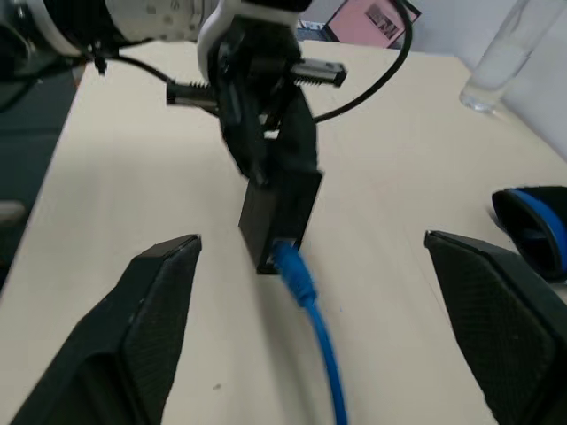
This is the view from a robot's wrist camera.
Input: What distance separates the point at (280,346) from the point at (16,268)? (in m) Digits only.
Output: 0.227
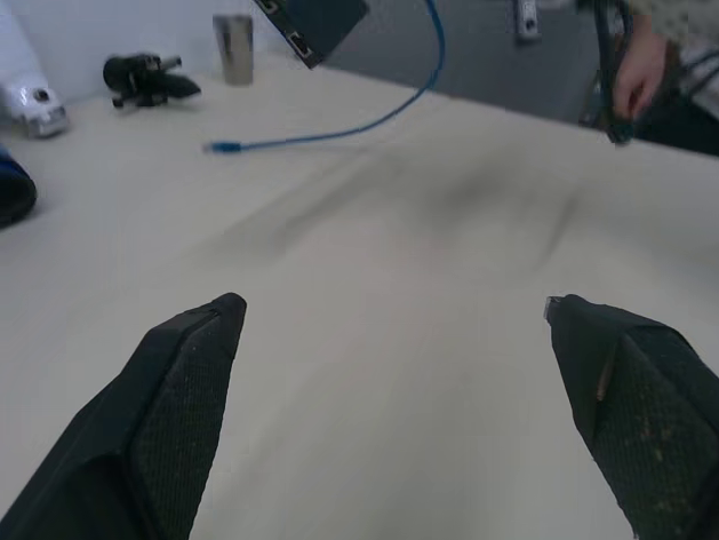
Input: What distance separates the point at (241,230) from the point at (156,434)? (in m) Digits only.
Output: 0.326
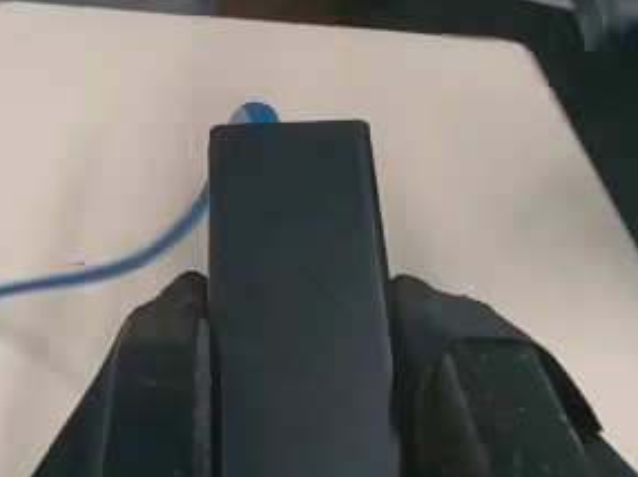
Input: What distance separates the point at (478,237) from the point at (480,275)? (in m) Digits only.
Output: 0.029
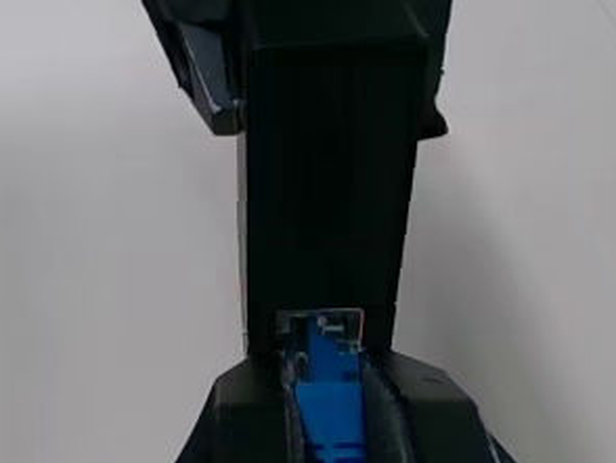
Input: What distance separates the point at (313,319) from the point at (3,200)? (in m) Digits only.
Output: 0.269
